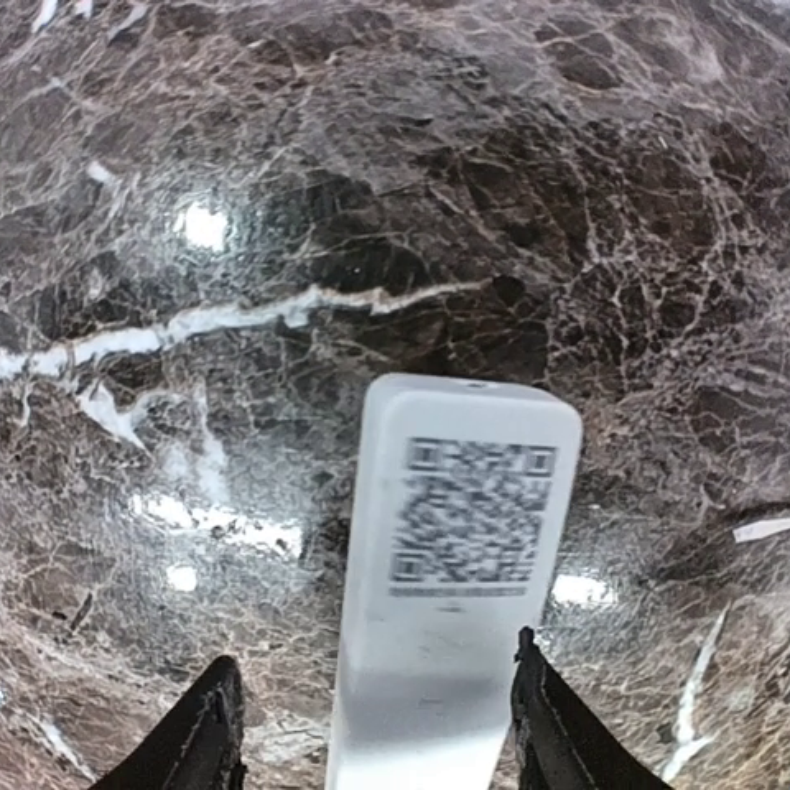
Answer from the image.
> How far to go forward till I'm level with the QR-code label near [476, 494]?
~14 mm.
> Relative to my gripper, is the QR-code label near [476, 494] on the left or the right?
Right.
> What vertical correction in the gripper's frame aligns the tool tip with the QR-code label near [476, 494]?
Up by 33 mm.
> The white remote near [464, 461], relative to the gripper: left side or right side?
Right.
